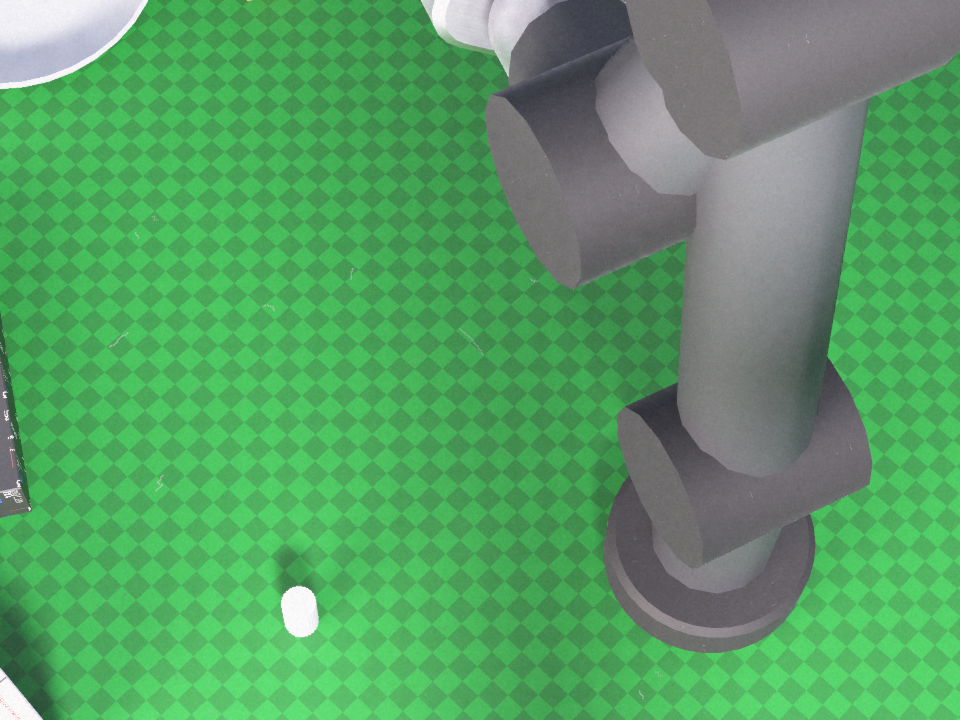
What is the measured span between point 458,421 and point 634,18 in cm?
44.7

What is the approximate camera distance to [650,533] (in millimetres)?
1124

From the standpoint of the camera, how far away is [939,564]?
1157 millimetres

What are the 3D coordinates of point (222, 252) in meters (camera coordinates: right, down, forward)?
(-0.149, -0.062, 1.228)

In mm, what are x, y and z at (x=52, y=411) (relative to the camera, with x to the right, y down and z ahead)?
(-238, 29, 1183)

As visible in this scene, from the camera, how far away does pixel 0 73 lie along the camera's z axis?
4.136 ft

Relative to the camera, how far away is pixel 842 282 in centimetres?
122.9

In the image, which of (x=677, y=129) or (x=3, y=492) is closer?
(x=677, y=129)

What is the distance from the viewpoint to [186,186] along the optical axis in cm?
124.6

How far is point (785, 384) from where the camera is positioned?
2.991ft

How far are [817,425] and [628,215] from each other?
0.205 meters

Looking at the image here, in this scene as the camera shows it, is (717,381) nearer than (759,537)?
Yes

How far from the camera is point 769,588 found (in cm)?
111.2

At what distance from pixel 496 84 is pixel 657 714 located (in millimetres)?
397

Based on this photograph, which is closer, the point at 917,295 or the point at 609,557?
the point at 609,557

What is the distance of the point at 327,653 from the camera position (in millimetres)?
1128

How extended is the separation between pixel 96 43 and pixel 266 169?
12.9cm

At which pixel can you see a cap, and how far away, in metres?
(300, 611), 1.106 metres
